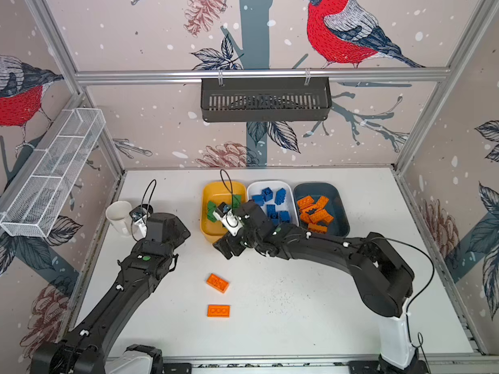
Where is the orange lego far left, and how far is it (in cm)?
(215, 281), 90.7 cm
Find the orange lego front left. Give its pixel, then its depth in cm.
(214, 310), 85.4 cm
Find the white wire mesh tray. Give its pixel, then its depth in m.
(73, 137), 0.894 m
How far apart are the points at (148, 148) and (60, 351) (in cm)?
90.3
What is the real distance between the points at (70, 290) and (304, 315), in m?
0.74
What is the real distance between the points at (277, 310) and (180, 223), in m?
0.38
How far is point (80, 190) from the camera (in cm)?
100.9
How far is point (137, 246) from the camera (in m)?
0.66
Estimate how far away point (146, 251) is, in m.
0.65
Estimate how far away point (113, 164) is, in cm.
121.8
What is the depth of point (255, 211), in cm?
71.1
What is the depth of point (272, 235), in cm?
69.9
